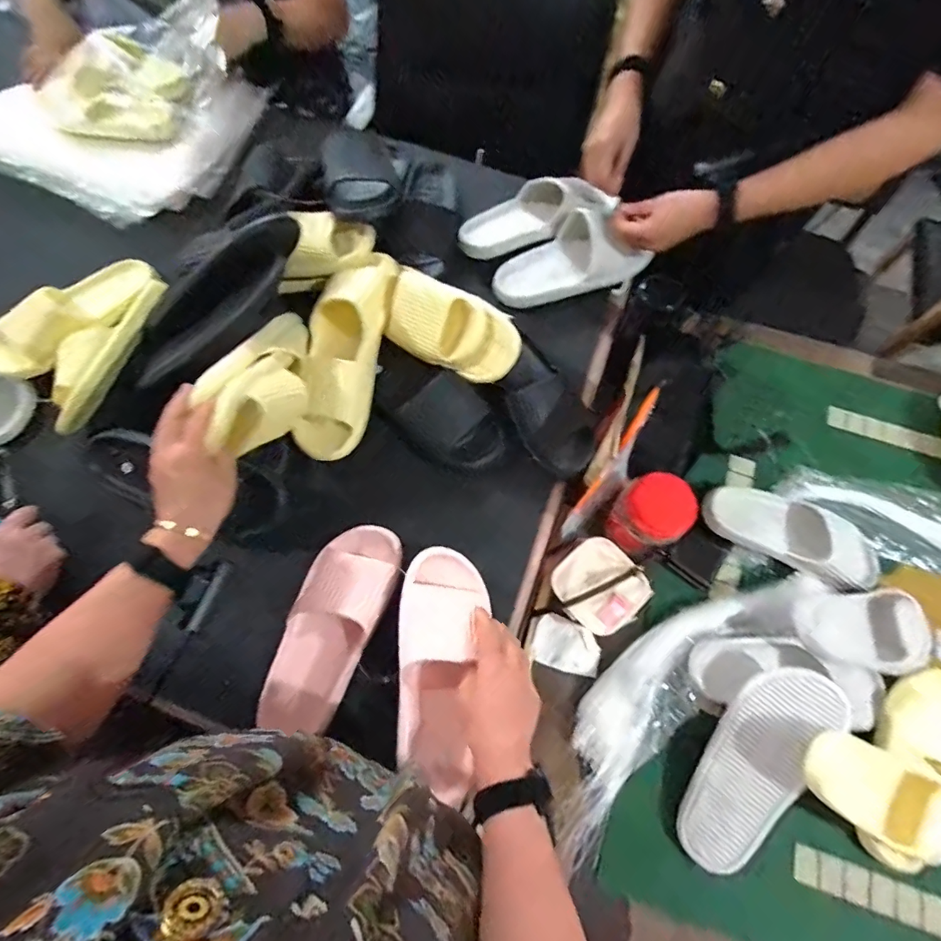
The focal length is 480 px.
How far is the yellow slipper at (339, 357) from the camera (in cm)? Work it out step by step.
Edge pixels: (375, 253), (332, 460)
Physical size across the view ≈ 28.9 cm
Apparent size = √((375 - 332)² + (460 - 253)²) = 211 px
Distance from the camera = focal length · physical size / apparent size = 480 · 28.9 / 211 = 65.7 cm
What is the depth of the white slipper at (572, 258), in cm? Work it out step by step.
Edge pixels: (499, 301), (608, 220)
Physical size across the view ≈ 21.8 cm
Apparent size = √((608 - 499)² + (301 - 220)²) = 136 px
Distance from the camera = focal length · physical size / apparent size = 480 · 21.8 / 136 = 76.9 cm
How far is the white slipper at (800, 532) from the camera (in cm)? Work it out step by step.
Edge pixels: (705, 496), (880, 569)
Physical size across the view ≈ 28.4 cm
Apparent size = √((880 - 705)² + (569 - 496)²) = 190 px
Distance from the camera = focal length · physical size / apparent size = 480 · 28.4 / 190 = 71.7 cm
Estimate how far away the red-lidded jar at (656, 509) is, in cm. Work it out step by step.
Edge pixels: (682, 479), (624, 551)
Physical size across the view ≈ 13.1 cm
Apparent size = √((682 - 624)² + (551 - 479)²) = 92 px
Distance from the camera = focal length · physical size / apparent size = 480 · 13.1 / 92 = 68.3 cm
